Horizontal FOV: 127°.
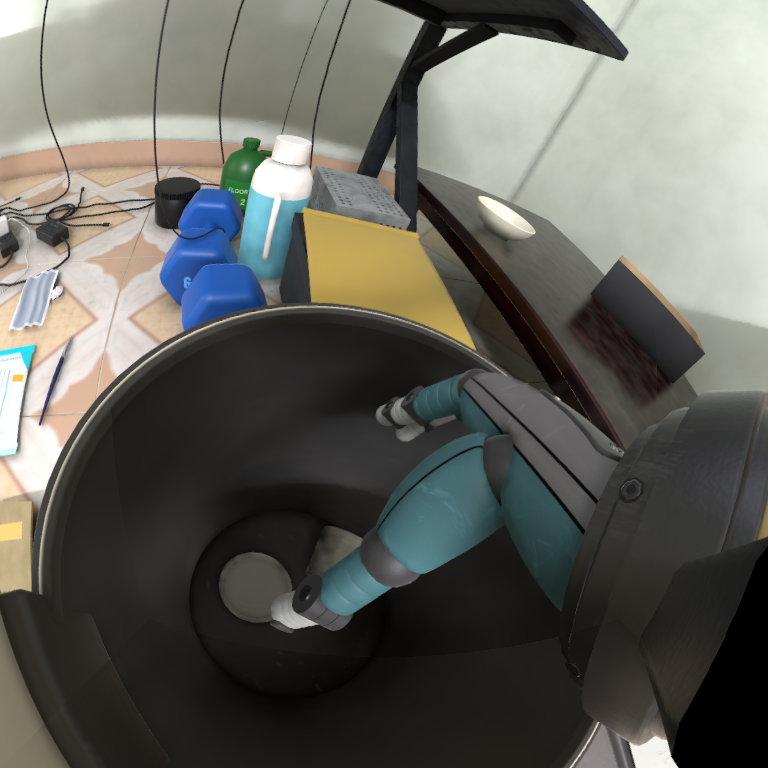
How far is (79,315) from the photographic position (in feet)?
1.498

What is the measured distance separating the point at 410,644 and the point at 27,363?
68.1 cm

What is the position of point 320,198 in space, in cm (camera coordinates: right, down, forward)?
(-14.0, -40.8, 68.2)

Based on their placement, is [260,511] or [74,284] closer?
[260,511]

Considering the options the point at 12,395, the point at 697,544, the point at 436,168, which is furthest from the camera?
the point at 436,168

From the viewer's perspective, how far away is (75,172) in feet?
2.332

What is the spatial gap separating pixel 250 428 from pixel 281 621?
148 millimetres

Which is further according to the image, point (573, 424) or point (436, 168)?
point (436, 168)

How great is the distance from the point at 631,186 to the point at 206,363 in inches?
60.20

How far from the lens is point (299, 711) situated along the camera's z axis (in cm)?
21.2

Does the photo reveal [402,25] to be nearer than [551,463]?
No

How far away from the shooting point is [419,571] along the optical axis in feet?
0.260

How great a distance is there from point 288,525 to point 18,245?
91.5 cm

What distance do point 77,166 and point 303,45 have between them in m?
0.891

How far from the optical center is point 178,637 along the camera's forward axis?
18.8cm

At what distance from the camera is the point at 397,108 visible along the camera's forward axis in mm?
695

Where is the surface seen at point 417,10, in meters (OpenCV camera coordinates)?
(0.077, -0.854, 0.460)

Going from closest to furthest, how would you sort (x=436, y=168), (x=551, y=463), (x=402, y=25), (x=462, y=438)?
1. (x=551, y=463)
2. (x=462, y=438)
3. (x=402, y=25)
4. (x=436, y=168)

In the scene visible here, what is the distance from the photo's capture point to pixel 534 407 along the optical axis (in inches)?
3.12

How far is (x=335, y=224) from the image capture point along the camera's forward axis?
0.566 metres

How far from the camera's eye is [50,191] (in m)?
0.612

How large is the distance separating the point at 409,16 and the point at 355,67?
0.283m

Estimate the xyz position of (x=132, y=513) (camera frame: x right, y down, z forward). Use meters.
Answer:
(-0.125, 0.064, 0.133)
